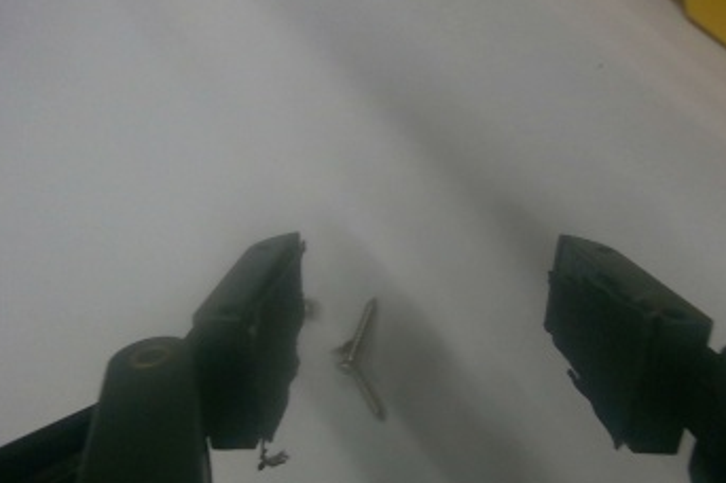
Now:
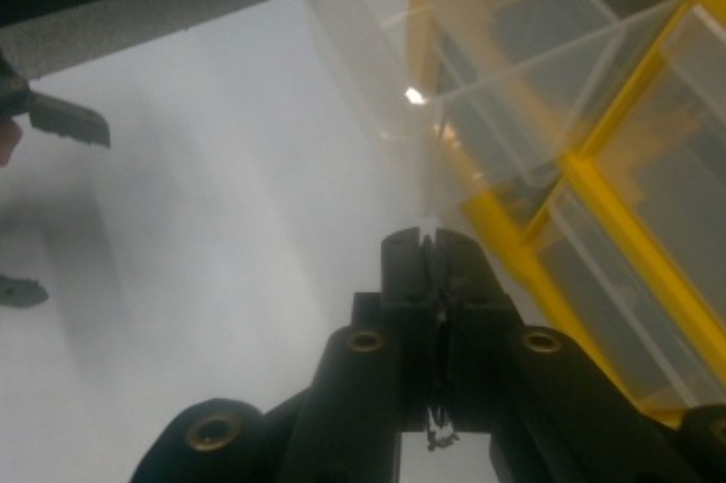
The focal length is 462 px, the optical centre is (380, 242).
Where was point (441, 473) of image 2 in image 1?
[427, 89]
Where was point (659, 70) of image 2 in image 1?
out of view
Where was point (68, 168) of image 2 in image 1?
out of view
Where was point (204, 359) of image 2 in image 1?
[25, 25]
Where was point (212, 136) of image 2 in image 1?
out of view
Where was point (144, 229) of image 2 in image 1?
out of view
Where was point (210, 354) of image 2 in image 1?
[35, 19]
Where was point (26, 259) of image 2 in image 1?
out of view
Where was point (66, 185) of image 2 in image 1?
out of view
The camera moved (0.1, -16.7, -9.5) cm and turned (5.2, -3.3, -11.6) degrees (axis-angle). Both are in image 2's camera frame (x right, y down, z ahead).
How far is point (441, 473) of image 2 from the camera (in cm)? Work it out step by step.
In image 1: (427, 89)
Lens distortion: small
Corrected for the turn = (427, 89) rotated by (-5.2, 3.3, 11.6) degrees = (478, 148)
Shift in y = 148 - 473 = -325 px
Pixels from centre = 148 - 242 = -94 px
Depth = (focal length · move down - pixels from centre · move ahead) / shift = (462 · (-16.7) - (-94) · (-9.5)) / (-325) = (-7715.4 - 893) / (-325) = -8608.4 / (-325) = 26.5 cm
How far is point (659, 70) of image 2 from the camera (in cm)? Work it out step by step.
In image 1: out of view, so can't triangulate
Depth by eye ≈ 15.4 cm
